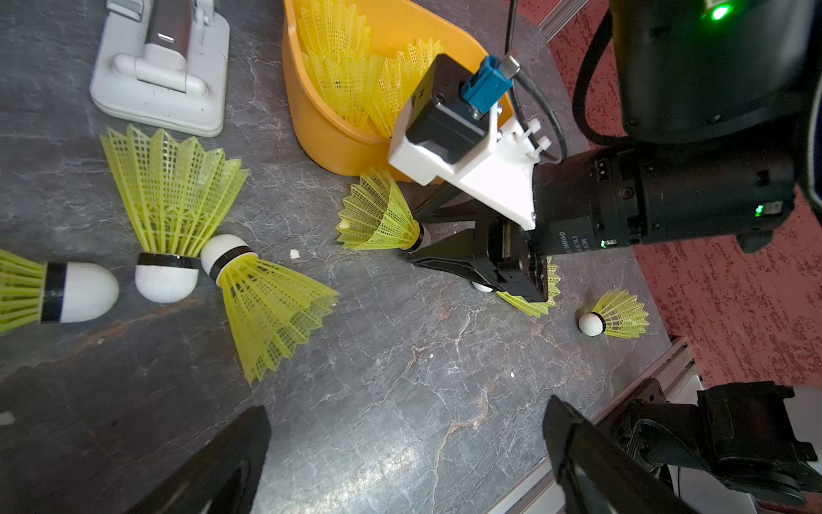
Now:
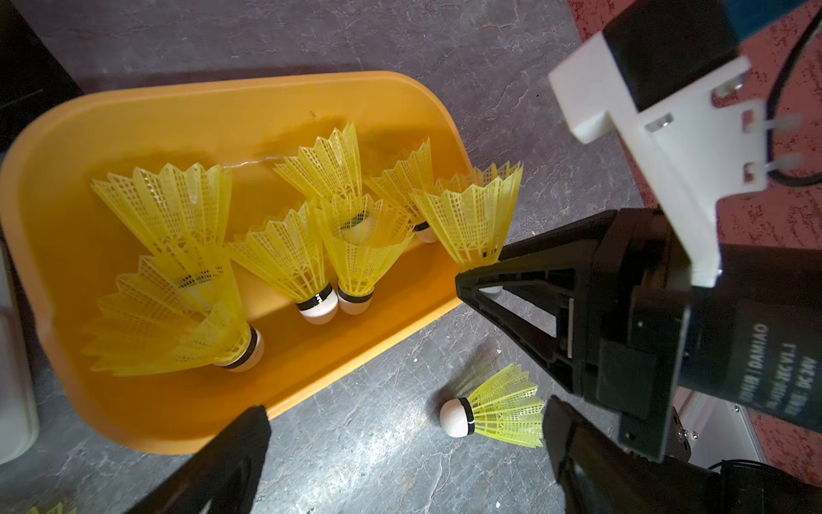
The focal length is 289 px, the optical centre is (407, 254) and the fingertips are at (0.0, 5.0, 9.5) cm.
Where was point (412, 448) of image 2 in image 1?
[448, 290]
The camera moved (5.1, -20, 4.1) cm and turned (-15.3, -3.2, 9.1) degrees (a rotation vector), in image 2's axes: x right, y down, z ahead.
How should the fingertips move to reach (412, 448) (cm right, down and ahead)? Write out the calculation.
In image 1: (448, 290)
Lens distortion: small
With the camera's turn undone = (448, 290) rotated by (15.3, 3.2, -9.1) degrees = (464, 204)
Disparity in y = 204 - 448 = -244 px
Pixels from centre = 204 - 254 = -50 px
Depth = (focal length · move down - pixels from centre · move ahead) / disparity = (289 · (-20) - (-50) · 4.1) / (-244) = (-5780 - (-205)) / (-244) = -5575 / (-244) = 22.8 cm
Right of the camera ≈ 0.4 cm
Down from the camera ≈ 14.3 cm
From the fingertips = (right, down, depth) - fingertips = (0.4, 14.3, 22.8) - (0.0, 5.0, 9.5) = (0.4, 9.3, 13.3) cm
Between the fingers? no
